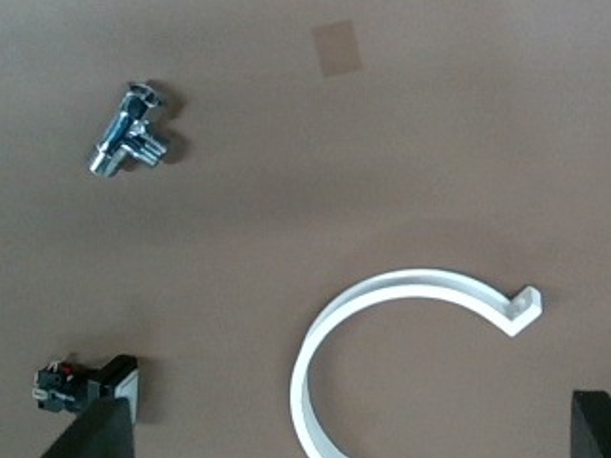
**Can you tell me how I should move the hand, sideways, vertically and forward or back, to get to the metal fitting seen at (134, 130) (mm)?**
left: 146; up: 38; forward: 268

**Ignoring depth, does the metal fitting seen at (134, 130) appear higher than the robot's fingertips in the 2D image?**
yes

